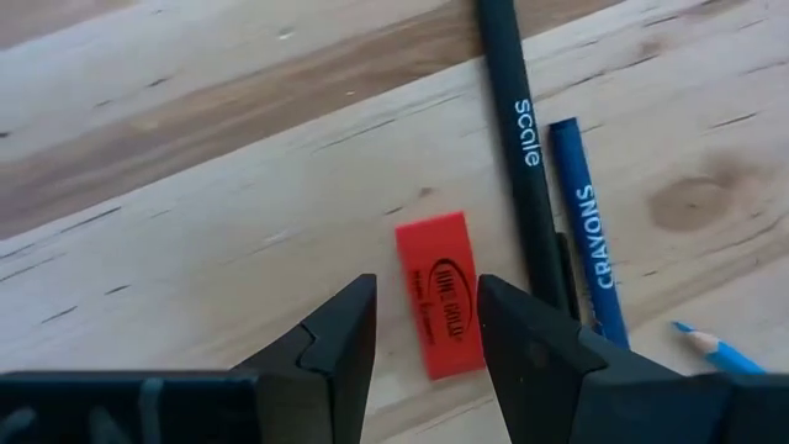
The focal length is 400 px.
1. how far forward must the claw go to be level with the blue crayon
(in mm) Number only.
11
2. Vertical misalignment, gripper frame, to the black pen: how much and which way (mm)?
38 up
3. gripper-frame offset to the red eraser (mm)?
2 to the right / 3 down / 5 forward
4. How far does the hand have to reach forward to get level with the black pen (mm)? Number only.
15
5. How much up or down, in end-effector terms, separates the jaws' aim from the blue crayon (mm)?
13 up
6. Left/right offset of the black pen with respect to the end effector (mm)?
23 to the right
